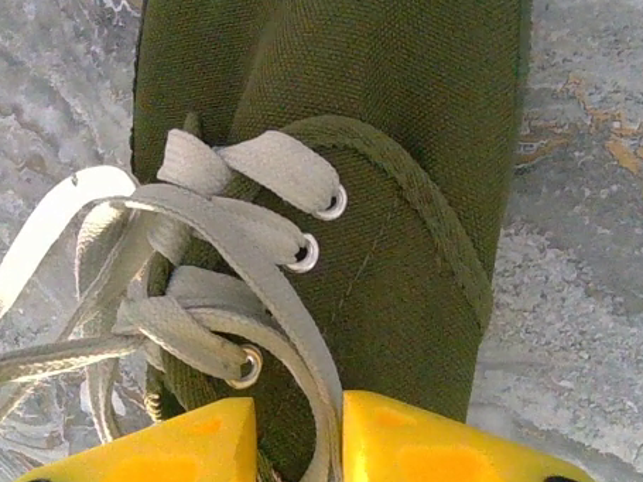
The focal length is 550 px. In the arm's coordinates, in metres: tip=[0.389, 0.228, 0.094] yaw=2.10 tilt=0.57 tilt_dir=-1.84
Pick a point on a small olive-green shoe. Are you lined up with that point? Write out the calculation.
Small olive-green shoe: at (345, 13)
Spot straight below the gripper: (303, 417)
Offset right in the image ≈ 0.001 m
Offset up in the image ≈ 0.075 m
Image right, in the arm's axes = (cos(yaw), sin(yaw)) = (cos(2.10), sin(2.10)) = (-0.505, 0.863)
Image up, in the arm's axes = (-sin(yaw), cos(yaw)) = (-0.863, -0.505)
Move = offset right · image right + offset up · image up = 0.001 · (-0.505, 0.863) + 0.075 · (-0.863, -0.505) = (-0.065, -0.037) m
Goal = tip + move = (0.389, 0.228) + (-0.065, -0.037) = (0.324, 0.191) m
Distance to move = √((-0.065)² + (-0.037)²) = 0.075 m
Lined up (within 0.02 m)? 0.075 ≥ 0.02, so no
